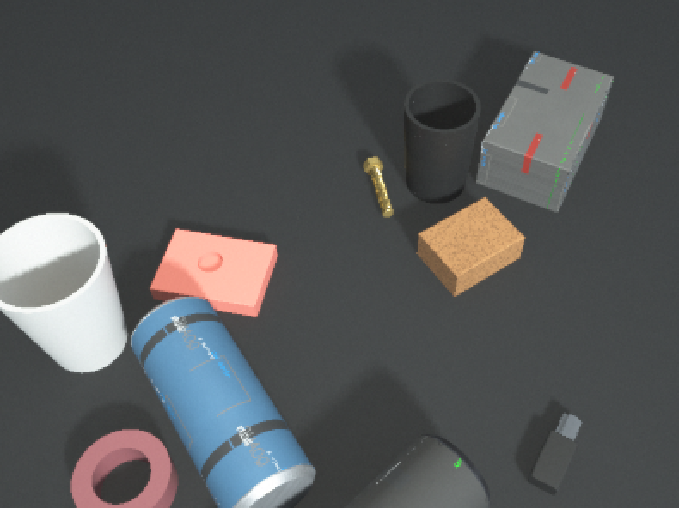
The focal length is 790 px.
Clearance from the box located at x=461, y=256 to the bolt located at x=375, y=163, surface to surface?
about 4 centimetres
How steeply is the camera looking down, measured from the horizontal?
about 54°
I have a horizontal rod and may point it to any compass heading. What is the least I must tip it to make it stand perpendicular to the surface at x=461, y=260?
about 89°
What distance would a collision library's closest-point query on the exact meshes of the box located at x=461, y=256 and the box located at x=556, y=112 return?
about 3 centimetres
